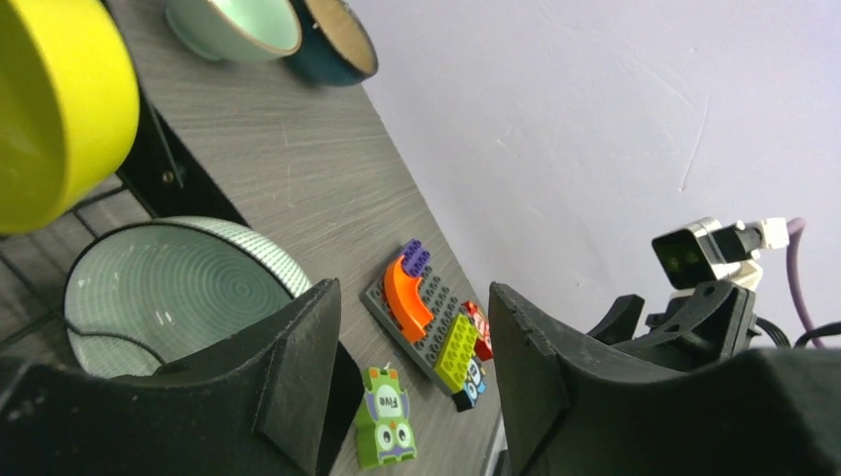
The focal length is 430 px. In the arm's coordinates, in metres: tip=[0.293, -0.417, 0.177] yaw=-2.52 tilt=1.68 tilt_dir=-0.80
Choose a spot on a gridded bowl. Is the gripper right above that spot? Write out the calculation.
Gridded bowl: at (182, 278)
Going straight down, the gripper lands at: (157, 426)
Offset right in the picture ≈ -0.043 m, ignoring height (the point only appears right of the landing spot because of the viewpoint)
Offset up in the picture ≈ 0.032 m
Picture right, in the arm's axes = (cos(yaw), sin(yaw)) = (cos(-2.52), sin(-2.52)) = (-0.813, -0.582)
Picture up, in the arm's axes = (-sin(yaw), cos(yaw)) = (0.582, -0.813)
Move = offset right × picture right + offset up × picture up = -0.043 × (-0.813, -0.582) + 0.032 × (0.582, -0.813) = (0.054, -0.001) m
Target = tip + move = (0.293, -0.417) + (0.054, -0.001) = (0.347, -0.418) m
Distance to move = √(0.054² + (-0.001)²) = 0.054 m
Lined up (within 0.02 m)? 0.054 ≥ 0.02, so no
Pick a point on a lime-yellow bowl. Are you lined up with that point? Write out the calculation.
Lime-yellow bowl: at (68, 81)
Going straight down, the gripper lands at: (157, 426)
Offset right in the picture ≈ -0.116 m
Offset up in the picture ≈ 0.031 m
Picture right, in the arm's axes = (cos(yaw), sin(yaw)) = (cos(-2.52), sin(-2.52)) = (-0.813, -0.582)
Picture up, in the arm's axes = (-sin(yaw), cos(yaw)) = (0.582, -0.813)
Move = offset right × picture right + offset up × picture up = -0.116 × (-0.813, -0.582) + 0.031 × (0.582, -0.813) = (0.112, 0.042) m
Target = tip + move = (0.293, -0.417) + (0.112, 0.042) = (0.405, -0.375) m
Distance to move = √(0.112² + 0.042²) = 0.120 m
Lined up (within 0.02 m)? 0.120 ≥ 0.02, so no
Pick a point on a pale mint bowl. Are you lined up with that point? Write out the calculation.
Pale mint bowl: at (235, 30)
Going straight down, the gripper lands at: (157, 426)
Offset right in the picture ≈ -0.104 m, ignoring height (the point only appears right of the landing spot because of the viewpoint)
Offset up in the picture ≈ 0.229 m
Picture right, in the arm's axes = (cos(yaw), sin(yaw)) = (cos(-2.52), sin(-2.52)) = (-0.813, -0.582)
Picture up, in the arm's axes = (-sin(yaw), cos(yaw)) = (0.582, -0.813)
Move = offset right × picture right + offset up × picture up = -0.104 × (-0.813, -0.582) + 0.229 × (0.582, -0.813) = (0.218, -0.126) m
Target = tip + move = (0.293, -0.417) + (0.218, -0.126) = (0.511, -0.543) m
Distance to move = √(0.218² + (-0.126)²) = 0.252 m
Lined up (within 0.02 m)? 0.252 ≥ 0.02, so no
